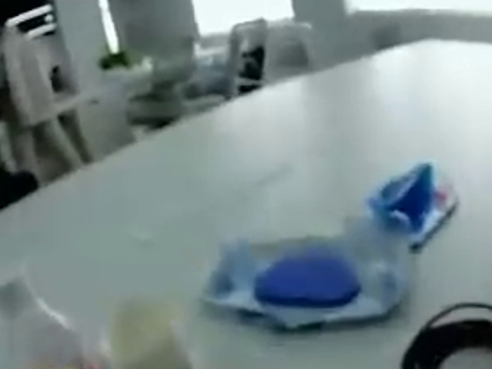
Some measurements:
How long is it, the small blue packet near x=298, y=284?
approximately 21.7 cm
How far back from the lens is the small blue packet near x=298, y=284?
approximately 38.8 cm
